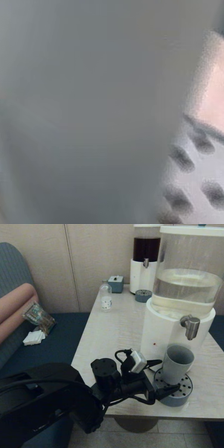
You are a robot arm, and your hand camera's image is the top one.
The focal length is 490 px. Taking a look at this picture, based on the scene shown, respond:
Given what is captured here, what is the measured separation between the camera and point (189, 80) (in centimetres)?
13.4

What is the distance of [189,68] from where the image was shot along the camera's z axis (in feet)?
0.426

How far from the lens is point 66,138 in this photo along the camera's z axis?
135 millimetres

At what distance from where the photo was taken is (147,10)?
111 mm

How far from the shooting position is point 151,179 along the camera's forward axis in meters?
0.157

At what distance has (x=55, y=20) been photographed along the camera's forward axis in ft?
0.372

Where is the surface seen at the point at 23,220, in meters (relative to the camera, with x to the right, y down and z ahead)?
(-0.031, 0.038, 0.168)

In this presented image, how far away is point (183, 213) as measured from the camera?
19.4cm

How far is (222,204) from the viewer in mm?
202

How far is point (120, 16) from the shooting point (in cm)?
11.1
